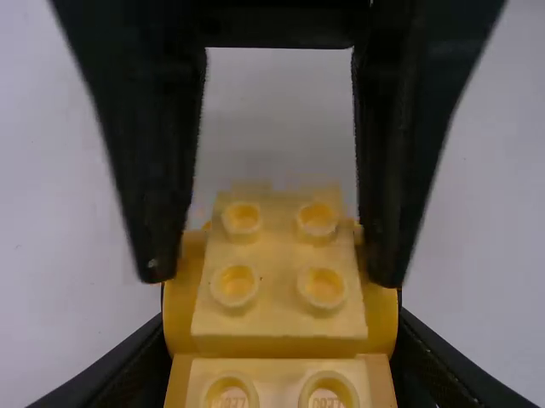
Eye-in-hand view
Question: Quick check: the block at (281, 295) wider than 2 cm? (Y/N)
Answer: Y

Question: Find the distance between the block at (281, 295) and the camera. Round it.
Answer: 7 cm

